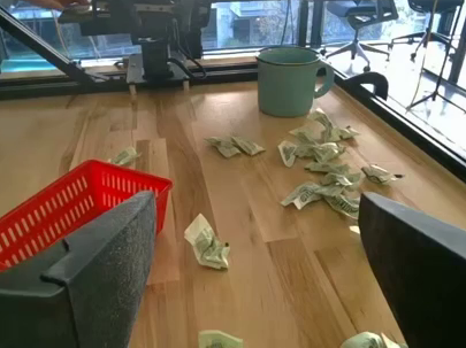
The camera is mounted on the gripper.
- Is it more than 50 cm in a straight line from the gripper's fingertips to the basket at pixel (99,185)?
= no
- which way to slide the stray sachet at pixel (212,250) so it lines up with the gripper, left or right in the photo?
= right
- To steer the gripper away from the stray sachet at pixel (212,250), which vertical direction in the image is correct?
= up
